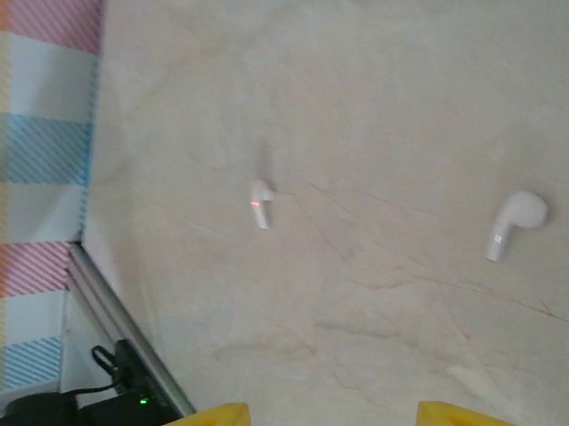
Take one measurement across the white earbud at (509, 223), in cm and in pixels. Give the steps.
Real size ≈ 2.7 cm
Edge pixels: (489, 240), (541, 198)
Size in pixels = √((541 - 489)² + (240 - 198)²) = 67 px
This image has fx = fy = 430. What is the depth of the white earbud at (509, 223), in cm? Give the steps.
Distance from the camera = focal length · real size / size in pixels = 430 · 2.7 / 67 = 17.3 cm
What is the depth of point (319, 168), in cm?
26.0
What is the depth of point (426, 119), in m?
0.208
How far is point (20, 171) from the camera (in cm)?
53.7
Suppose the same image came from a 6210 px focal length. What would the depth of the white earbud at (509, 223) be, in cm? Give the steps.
Distance from the camera = focal length · real size / size in pixels = 6210 · 2.7 / 67 = 250.3 cm
